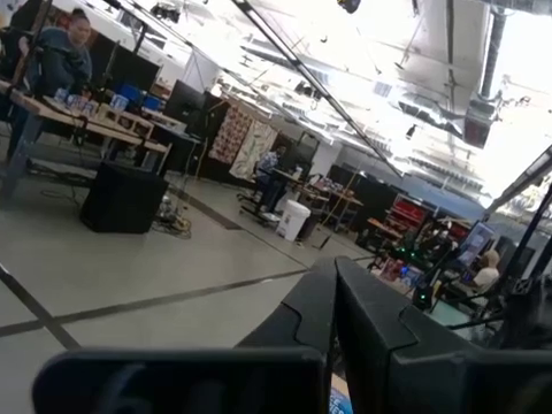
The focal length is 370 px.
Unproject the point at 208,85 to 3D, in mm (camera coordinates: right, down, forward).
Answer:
(-999, -1824, 5700)

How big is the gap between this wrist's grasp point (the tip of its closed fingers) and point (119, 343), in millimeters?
2354

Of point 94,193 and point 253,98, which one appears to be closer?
point 94,193

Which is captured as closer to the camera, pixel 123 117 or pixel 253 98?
pixel 123 117

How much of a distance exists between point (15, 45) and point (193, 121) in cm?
193.7

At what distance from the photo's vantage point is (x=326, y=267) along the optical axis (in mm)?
96

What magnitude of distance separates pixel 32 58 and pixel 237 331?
2974mm

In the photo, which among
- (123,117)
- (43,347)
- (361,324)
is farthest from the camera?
(123,117)

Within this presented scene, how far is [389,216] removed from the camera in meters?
5.662

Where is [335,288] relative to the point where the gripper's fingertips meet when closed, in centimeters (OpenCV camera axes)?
(-0.5, -0.2, -2.6)

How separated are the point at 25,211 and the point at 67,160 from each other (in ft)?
2.049

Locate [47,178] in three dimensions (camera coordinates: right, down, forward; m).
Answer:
(-2.242, -0.277, 3.828)

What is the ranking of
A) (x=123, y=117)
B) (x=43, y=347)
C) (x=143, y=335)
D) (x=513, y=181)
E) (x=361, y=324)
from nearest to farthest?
1. (x=361, y=324)
2. (x=43, y=347)
3. (x=143, y=335)
4. (x=123, y=117)
5. (x=513, y=181)

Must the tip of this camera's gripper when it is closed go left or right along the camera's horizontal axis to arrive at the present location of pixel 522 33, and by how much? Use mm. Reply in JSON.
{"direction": "right", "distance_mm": 1946}

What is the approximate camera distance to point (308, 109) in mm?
5827

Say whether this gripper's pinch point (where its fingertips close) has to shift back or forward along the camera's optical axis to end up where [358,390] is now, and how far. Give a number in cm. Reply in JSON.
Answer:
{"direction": "back", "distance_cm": 3.0}

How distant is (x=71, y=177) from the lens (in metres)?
3.980

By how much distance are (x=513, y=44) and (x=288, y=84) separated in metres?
3.352

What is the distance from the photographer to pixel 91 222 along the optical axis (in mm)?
3498

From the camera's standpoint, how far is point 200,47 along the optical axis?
18.504ft

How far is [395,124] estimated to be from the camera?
5.440 m

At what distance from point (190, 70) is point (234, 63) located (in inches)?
26.87

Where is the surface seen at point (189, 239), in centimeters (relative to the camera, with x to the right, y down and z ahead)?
(-96.5, 36.9, 426.7)

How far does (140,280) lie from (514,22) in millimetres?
3507

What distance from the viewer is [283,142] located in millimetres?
5996

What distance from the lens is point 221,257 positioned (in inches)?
165.04

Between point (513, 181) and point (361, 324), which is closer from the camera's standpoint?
point (361, 324)
